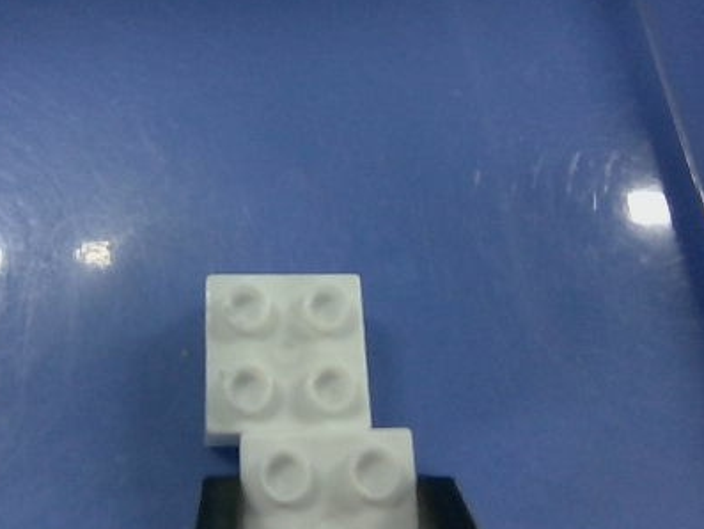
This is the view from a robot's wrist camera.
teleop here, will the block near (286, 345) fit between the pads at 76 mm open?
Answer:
Yes.
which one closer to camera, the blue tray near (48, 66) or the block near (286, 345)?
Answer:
The block.
